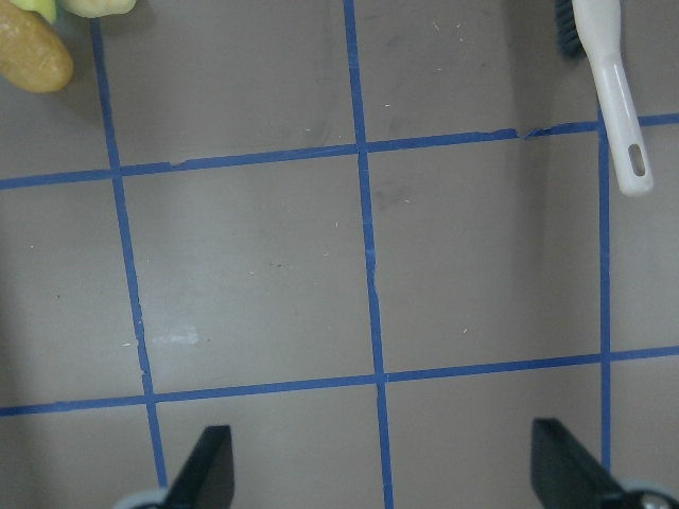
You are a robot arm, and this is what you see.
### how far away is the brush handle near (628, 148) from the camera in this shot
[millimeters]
About 404 millimeters.

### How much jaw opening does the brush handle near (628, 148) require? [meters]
About 0.025 meters.

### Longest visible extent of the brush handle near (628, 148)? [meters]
About 0.121 meters.

